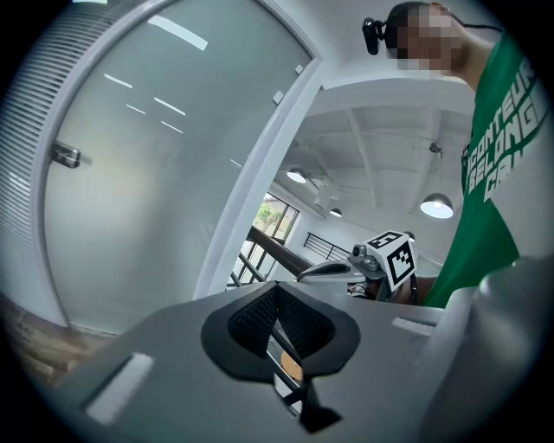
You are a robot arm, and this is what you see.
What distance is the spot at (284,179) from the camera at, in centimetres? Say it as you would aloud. Four hundred fifty-five centimetres.
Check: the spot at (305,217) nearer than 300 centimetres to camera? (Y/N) N.
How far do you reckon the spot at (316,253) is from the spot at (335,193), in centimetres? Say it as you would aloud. Three hundred twenty-six centimetres.
